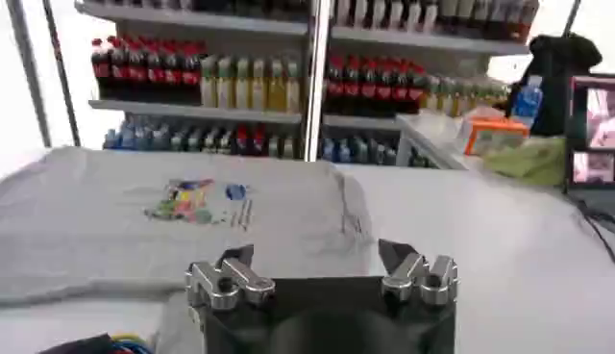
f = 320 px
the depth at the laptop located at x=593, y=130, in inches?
26.0 inches.
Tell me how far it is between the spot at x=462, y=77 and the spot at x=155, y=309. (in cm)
154.2 centimetres.
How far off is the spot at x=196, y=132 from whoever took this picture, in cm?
154.1 centimetres.
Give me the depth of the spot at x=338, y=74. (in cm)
136.2 centimetres.
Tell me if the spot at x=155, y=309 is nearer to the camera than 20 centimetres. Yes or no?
No.
